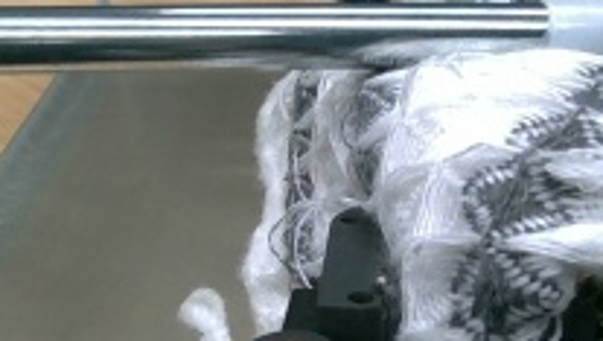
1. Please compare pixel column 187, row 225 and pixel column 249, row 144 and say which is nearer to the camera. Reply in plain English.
Comparing pixel column 187, row 225 with pixel column 249, row 144, the nearer to the camera is pixel column 187, row 225.
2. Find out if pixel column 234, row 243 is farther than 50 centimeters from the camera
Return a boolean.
false
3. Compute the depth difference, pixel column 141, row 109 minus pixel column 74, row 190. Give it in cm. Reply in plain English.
Seen from the camera, pixel column 141, row 109 lies further off than pixel column 74, row 190 by about 7.7 centimeters.
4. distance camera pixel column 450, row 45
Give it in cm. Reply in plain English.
The camera's distance to pixel column 450, row 45 comes out to 9.1 centimeters.
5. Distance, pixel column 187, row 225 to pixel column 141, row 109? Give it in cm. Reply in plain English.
The estimated distance from pixel column 141, row 109 to pixel column 187, row 225 is 14.1 centimeters.
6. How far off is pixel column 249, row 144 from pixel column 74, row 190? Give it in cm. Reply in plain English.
Pixel column 249, row 144 lies at a distance from pixel column 74, row 190 of about 11.0 centimeters.
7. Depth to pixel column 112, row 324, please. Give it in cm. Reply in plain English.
From where the picture was taken, pixel column 112, row 324 is about 30.4 centimeters away.
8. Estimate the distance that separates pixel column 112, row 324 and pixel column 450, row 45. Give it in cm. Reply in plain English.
The segment joining pixel column 112, row 324 and pixel column 450, row 45 has a length of 25.6 centimeters.
